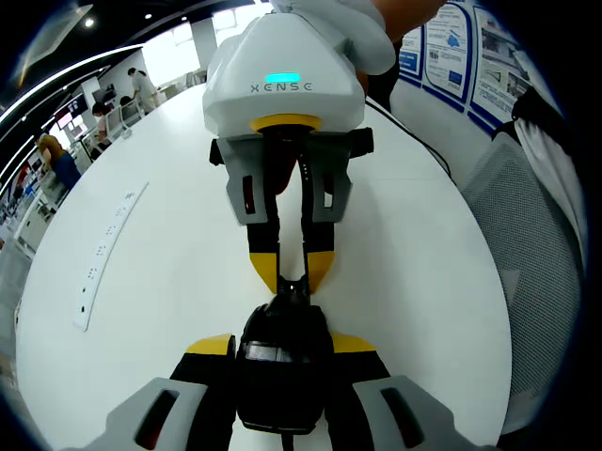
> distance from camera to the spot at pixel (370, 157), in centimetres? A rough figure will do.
approx. 30 centimetres
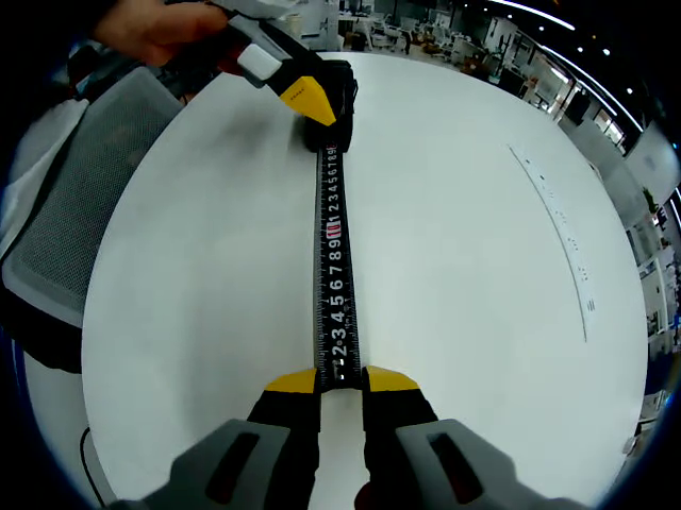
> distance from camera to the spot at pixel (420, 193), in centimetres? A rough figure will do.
approx. 19 centimetres
